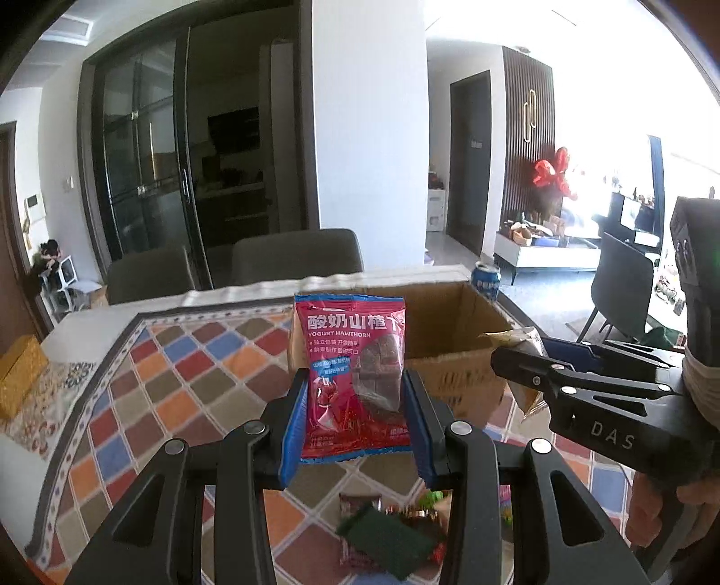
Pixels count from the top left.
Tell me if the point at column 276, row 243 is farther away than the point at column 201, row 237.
No.
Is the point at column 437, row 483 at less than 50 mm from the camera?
No.
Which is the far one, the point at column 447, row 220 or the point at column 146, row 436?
The point at column 447, row 220.
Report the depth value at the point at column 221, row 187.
2945 mm.
